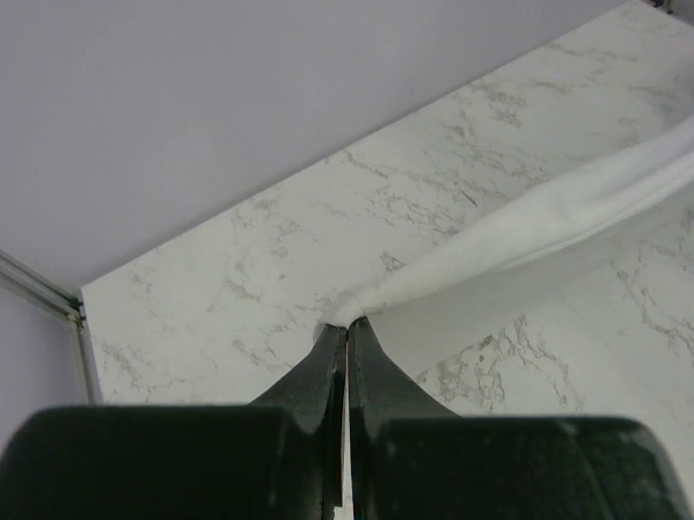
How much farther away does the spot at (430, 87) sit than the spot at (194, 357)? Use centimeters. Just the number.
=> 15.0
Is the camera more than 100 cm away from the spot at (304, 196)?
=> No
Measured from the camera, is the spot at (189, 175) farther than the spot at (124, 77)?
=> Yes
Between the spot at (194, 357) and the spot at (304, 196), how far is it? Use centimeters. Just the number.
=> 29.6
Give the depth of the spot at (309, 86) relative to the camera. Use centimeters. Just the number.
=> 66.2
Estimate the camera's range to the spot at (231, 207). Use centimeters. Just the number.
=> 75.0
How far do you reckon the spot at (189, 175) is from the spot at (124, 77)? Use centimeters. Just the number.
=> 16.9
